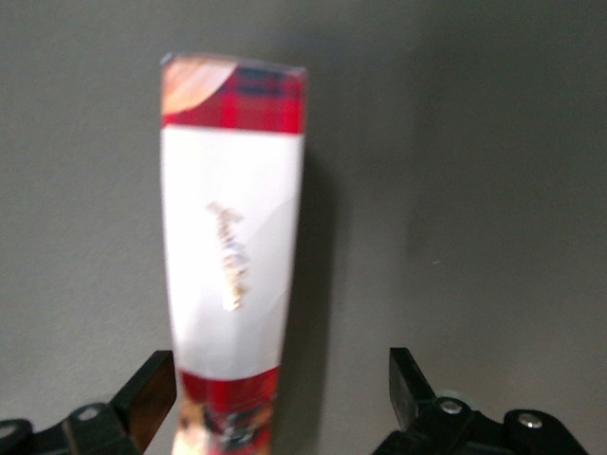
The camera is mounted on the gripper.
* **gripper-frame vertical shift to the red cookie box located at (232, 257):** 5 cm up
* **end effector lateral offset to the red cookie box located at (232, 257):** 1 cm to the left
